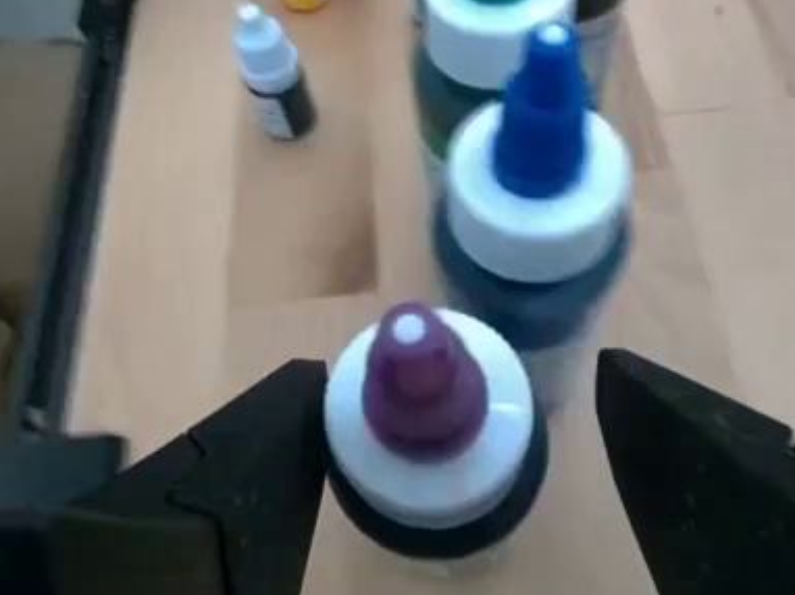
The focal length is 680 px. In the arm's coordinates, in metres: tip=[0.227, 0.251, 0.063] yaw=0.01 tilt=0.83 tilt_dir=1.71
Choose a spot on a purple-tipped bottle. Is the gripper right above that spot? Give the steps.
Purple-tipped bottle: at (431, 421)
Going straight down, the gripper lands at: (466, 375)
Gap right in the picture ~ -0.004 m
Gap up in the picture ~ -0.013 m
Picture right, in the arm's axes = (cos(yaw), sin(yaw)) = (cos(0.01), sin(0.01)) = (1.000, 0.010)
Picture up, in the arm's axes = (-sin(yaw), cos(yaw)) = (-0.010, 1.000)
Move = gap right * picture right + gap up * picture up = -0.004 * (1.000, 0.010) + (-0.013) * (-0.010, 1.000) = (-0.004, -0.013) m
New position = tip + move = (0.227, 0.251) + (-0.004, -0.013) = (0.223, 0.238) m
Distance to move = sqrt((-0.004)**2 + (-0.013)**2) = 0.014 m
Lined up (within 0.02 m)? 0.014 < 0.02, so yes
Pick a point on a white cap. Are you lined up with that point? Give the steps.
White cap: at (265, 50)
Going straight down, the gripper lands at: (466, 375)
Gap right in the picture ~ -0.057 m
Gap up in the picture ~ 0.112 m
Picture right, in the arm's axes = (cos(yaw), sin(yaw)) = (cos(0.01), sin(0.01)) = (1.000, 0.010)
Picture up, in the arm's axes = (-sin(yaw), cos(yaw)) = (-0.010, 1.000)
Move = gap right * picture right + gap up * picture up = -0.057 * (1.000, 0.010) + 0.112 * (-0.010, 1.000) = (-0.058, 0.111) m
New position = tip + move = (0.227, 0.251) + (-0.058, 0.111) = (0.169, 0.362) m
Distance to move = sqrt((-0.058)**2 + 0.111**2) = 0.125 m
Lined up (within 0.02 m)? 0.125 >= 0.02, so no
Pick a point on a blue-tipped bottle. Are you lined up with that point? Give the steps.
Blue-tipped bottle: at (537, 175)
Going straight down, the gripper lands at: (466, 375)
Gap right in the picture ~ 0.012 m
Gap up in the picture ~ 0.022 m
Picture right, in the arm's axes = (cos(yaw), sin(yaw)) = (cos(0.01), sin(0.01)) = (1.000, 0.010)
Picture up, in the arm's axes = (-sin(yaw), cos(yaw)) = (-0.010, 1.000)
Move = gap right * picture right + gap up * picture up = 0.012 * (1.000, 0.010) + 0.022 * (-0.010, 1.000) = (0.012, 0.022) m
New position = tip + move = (0.227, 0.251) + (0.012, 0.022) = (0.239, 0.273) m
Distance to move = sqrt(0.012**2 + 0.022**2) = 0.025 m
Lined up (within 0.02 m)? 0.025 >= 0.02, so no
